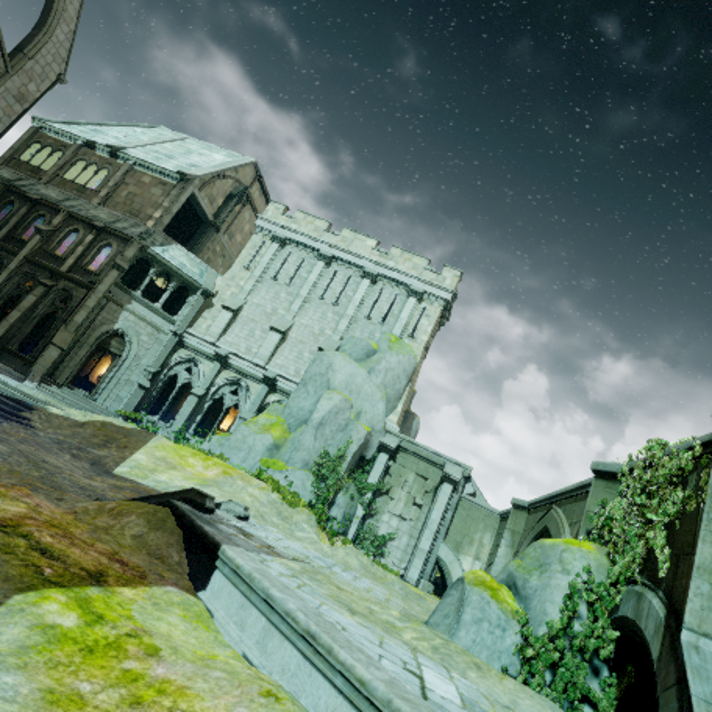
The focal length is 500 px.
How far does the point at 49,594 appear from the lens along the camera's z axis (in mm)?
6238

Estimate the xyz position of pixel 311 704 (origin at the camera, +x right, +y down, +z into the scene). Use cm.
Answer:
(-48, 378, 593)

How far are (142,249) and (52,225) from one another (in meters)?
5.67

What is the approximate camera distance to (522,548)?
1805 cm

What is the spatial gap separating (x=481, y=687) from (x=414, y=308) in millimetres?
23195

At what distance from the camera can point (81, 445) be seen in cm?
1826

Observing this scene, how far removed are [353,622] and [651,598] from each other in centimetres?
473

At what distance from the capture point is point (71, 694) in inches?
192

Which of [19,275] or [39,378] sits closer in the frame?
[39,378]

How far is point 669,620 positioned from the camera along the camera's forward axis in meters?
7.60

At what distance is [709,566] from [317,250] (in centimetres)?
2795

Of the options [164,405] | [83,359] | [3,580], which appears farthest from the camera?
[164,405]

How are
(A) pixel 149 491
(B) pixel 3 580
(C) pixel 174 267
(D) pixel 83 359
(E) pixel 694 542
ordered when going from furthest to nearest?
(C) pixel 174 267 > (D) pixel 83 359 > (A) pixel 149 491 > (E) pixel 694 542 > (B) pixel 3 580

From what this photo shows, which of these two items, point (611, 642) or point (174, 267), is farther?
point (174, 267)

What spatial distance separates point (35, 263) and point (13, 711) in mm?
29446

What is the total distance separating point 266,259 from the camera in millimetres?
31724

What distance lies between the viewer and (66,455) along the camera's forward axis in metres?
16.9

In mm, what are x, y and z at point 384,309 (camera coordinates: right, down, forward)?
(1750, -2965, 30177)

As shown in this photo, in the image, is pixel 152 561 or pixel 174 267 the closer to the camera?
pixel 152 561

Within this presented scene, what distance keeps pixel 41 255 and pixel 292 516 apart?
21.3 meters

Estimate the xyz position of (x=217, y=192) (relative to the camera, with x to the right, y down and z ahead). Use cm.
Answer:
(-974, -1166, 3446)

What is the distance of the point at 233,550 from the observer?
28.4ft

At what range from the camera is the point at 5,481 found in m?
10.2
